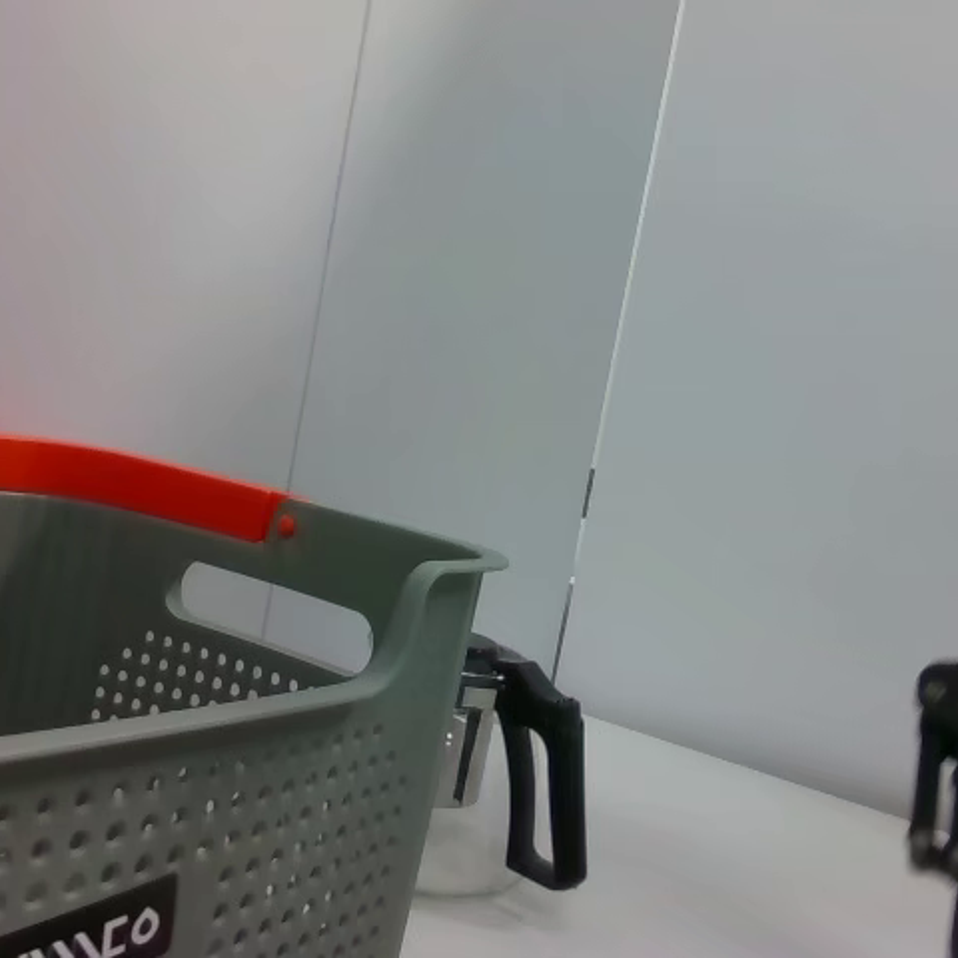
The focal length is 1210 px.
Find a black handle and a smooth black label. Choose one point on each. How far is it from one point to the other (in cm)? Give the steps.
Black handle: at (531, 707), depth ≈ 59.5 cm
Smooth black label: at (132, 923), depth ≈ 30.1 cm
Offset in the image plane ≈ 10.5 cm
Depth offset = 59.5 - 30.1 = 29.4 cm
Total distance = √(offset in the image plane² + depth offset²) = √(10.5² + 29.4²) = 31.2 cm
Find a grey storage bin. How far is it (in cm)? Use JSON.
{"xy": [138, 779], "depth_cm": 29.4}
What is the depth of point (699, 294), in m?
0.978
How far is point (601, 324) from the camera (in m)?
0.982
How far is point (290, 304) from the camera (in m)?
0.675
